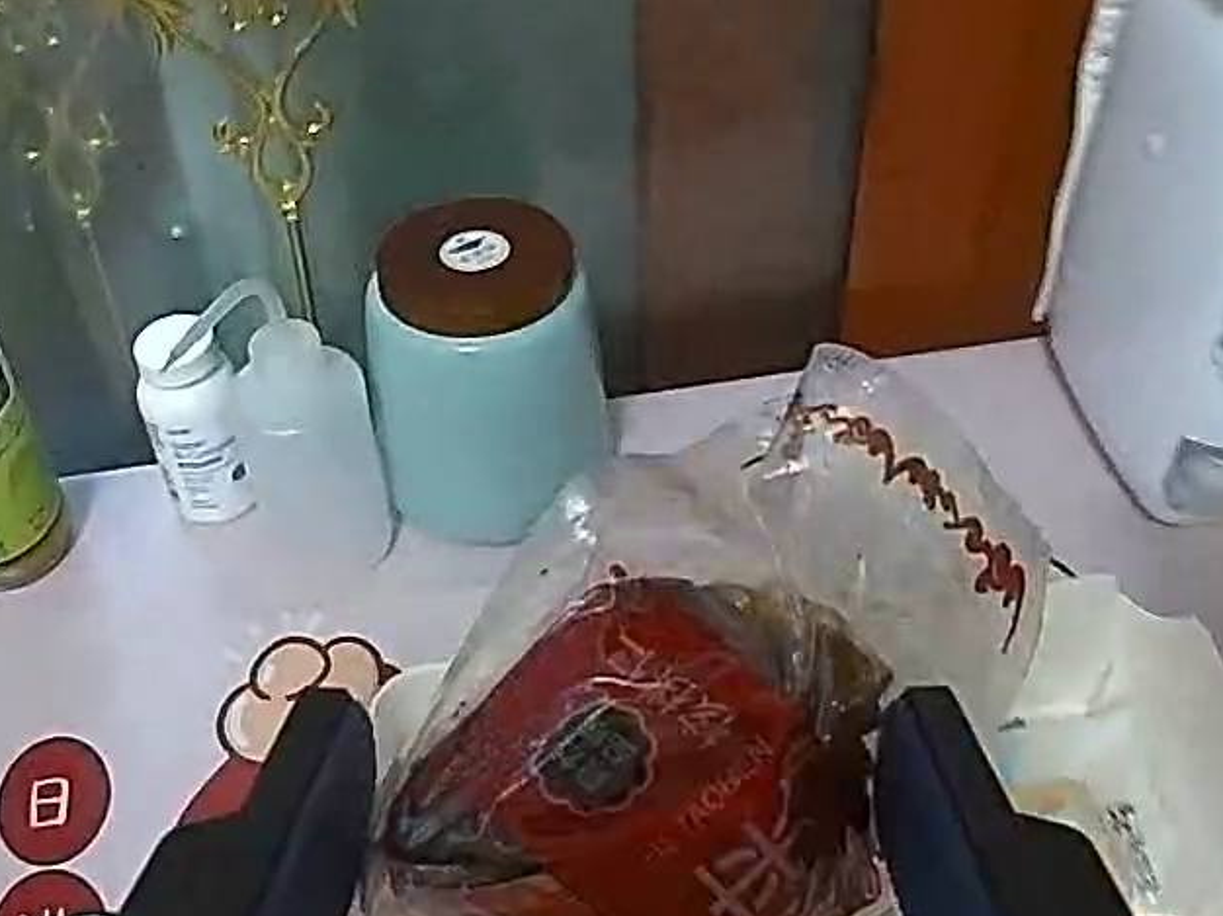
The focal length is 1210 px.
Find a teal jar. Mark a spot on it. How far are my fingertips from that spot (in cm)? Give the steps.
Where the fingertips would meet: pixel (604, 728), depth ≈ 13.1 cm
Teal jar: pixel (479, 313), depth ≈ 49.9 cm
Forward = object depth - fingertip depth = 49.9 - 13.1 = 36.8 cm
Right of the fingertips ≈ -5.3 cm
Down from the fingertips ≈ -7.7 cm
Distance = √(forward² + right² + down²) = √(36.8² + (-5.3)² + (-7.7)²) = 38.0 cm
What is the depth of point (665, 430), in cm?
63.1
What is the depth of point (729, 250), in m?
0.661
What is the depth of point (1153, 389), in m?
0.528
